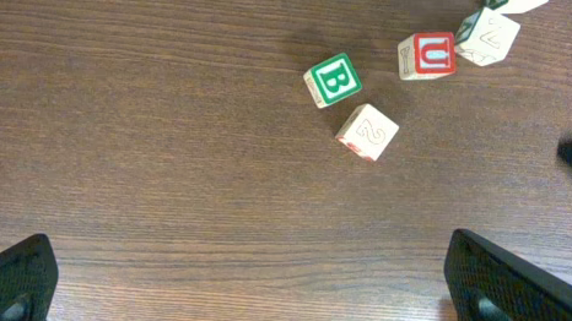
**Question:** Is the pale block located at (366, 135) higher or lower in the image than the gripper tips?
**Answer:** higher

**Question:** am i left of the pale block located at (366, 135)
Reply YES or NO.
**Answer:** YES

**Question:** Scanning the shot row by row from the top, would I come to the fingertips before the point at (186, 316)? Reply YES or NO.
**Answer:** YES

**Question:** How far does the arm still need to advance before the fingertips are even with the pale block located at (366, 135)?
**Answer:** 7 in

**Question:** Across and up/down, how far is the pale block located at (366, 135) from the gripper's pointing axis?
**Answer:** right 3 in, down 3 in

